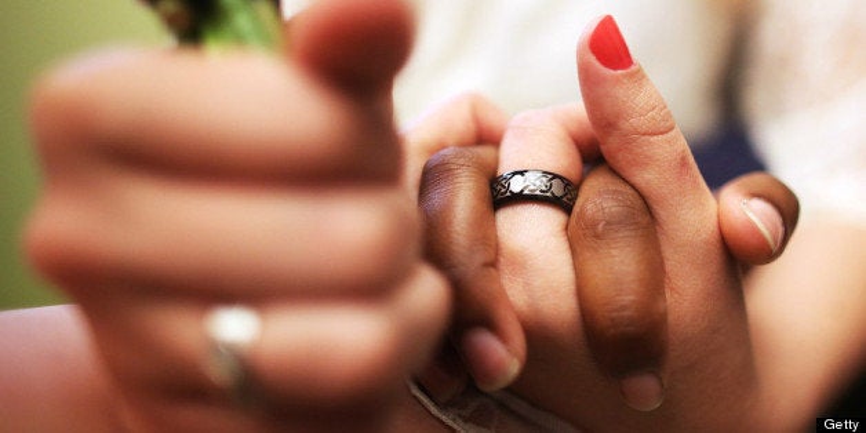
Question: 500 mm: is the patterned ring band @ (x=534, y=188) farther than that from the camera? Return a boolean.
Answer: false

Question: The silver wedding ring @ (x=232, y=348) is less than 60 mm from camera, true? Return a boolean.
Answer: false

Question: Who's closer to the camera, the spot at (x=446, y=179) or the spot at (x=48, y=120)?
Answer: Comparing how far the spot at (x=446, y=179) and the spot at (x=48, y=120) are from the camera, the nearer is the spot at (x=48, y=120).

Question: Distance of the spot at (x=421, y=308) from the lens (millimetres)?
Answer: Along the camera's viewing axis, the spot at (x=421, y=308) is 175 mm out.

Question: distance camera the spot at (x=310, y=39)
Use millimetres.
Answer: From the lens, the spot at (x=310, y=39) is about 160 mm away.

